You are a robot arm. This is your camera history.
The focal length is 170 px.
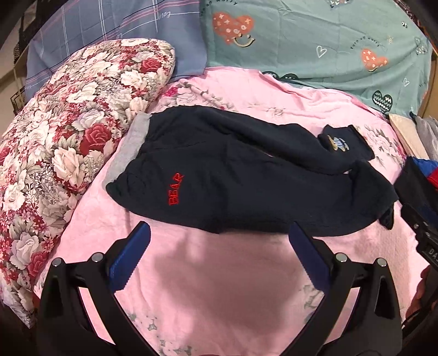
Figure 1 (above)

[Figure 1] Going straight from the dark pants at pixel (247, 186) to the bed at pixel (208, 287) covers 16 cm.
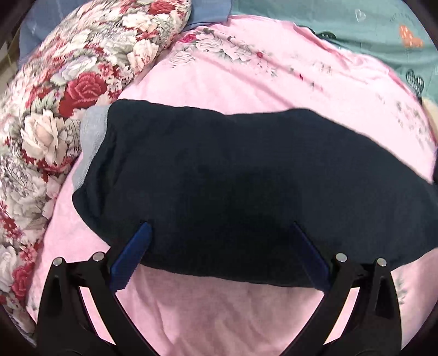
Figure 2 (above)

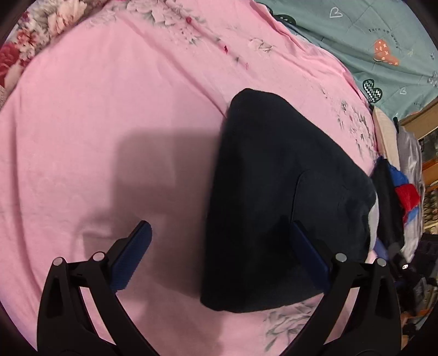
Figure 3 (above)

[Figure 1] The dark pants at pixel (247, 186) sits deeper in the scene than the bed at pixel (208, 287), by 9 cm.
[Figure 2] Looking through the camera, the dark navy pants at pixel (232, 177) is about 13 cm away.
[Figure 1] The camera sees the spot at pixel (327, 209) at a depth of 23 cm.
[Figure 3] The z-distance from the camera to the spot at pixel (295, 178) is 12 cm.
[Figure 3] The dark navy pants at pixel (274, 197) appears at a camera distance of 11 cm.
